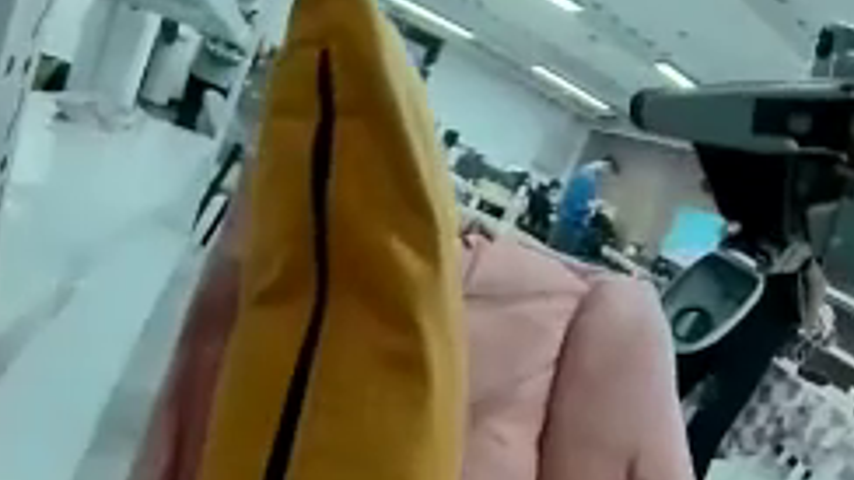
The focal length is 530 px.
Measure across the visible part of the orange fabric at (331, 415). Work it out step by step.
Physical size ≈ 12.3 cm
Opposite edges: (213, 396), (458, 436)
Apparent size = √((458 − 213)² + (436 − 396)²) = 248 px
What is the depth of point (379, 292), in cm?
24.7
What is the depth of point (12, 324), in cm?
37.8
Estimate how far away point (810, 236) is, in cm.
23.2
